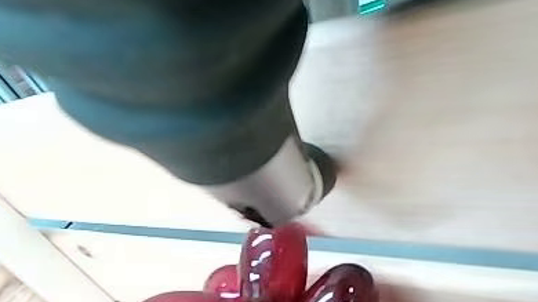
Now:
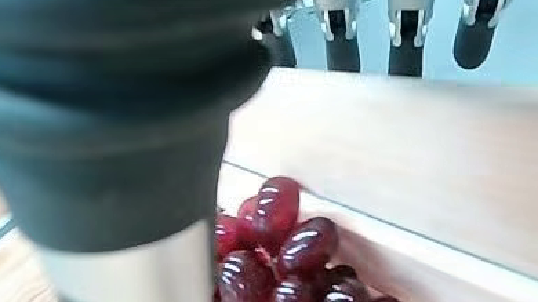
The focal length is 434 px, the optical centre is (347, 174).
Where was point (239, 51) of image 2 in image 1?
on the gripper
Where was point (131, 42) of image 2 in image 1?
on the gripper
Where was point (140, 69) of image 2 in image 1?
on the gripper
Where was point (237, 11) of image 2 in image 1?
on the gripper
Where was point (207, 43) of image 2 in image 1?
on the gripper
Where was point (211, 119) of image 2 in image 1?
on the gripper
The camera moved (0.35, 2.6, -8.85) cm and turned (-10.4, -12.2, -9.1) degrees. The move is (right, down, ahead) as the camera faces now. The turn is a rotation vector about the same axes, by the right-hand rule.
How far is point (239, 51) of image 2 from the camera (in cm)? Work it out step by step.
In image 1: it moves with the camera, so can't triangulate
Estimated depth ≈ 5.7 cm
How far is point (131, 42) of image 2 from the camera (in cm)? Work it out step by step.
In image 1: it moves with the camera, so can't triangulate
Estimated depth ≈ 4.7 cm
